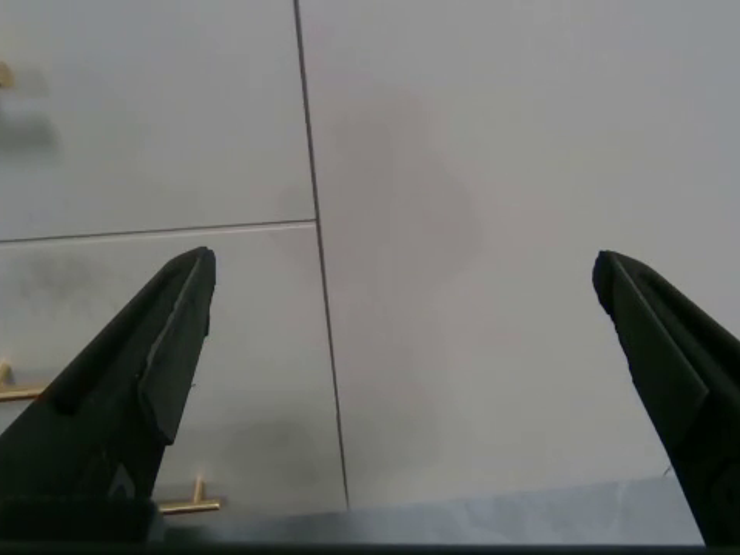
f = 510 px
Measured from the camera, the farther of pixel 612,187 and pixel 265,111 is pixel 612,187.
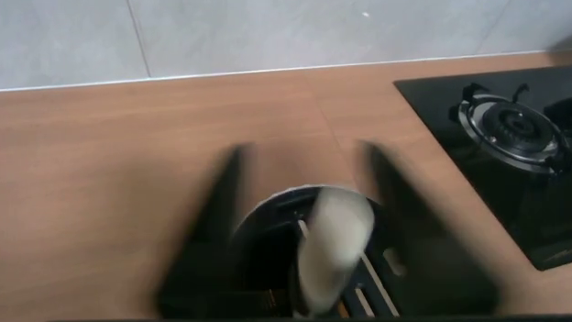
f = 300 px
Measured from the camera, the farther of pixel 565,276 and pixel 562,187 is pixel 562,187.
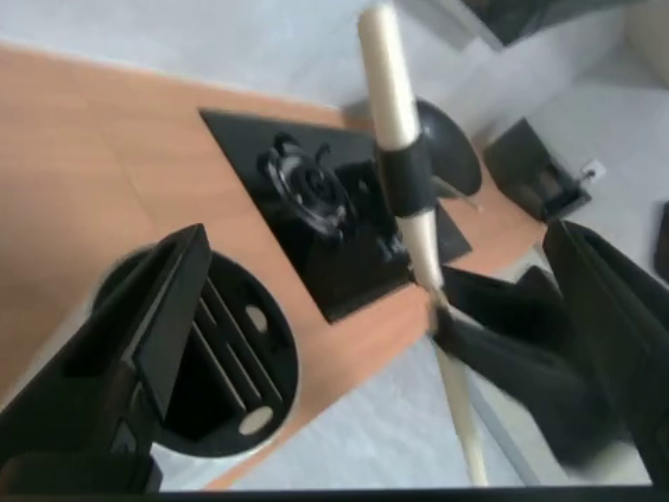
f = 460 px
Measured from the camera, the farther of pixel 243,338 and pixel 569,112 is pixel 569,112.
